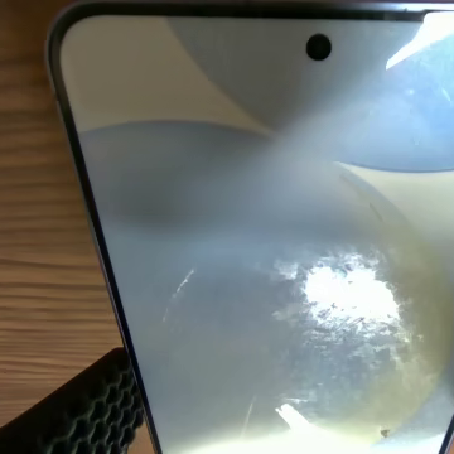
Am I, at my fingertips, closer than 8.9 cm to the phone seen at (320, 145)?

Yes

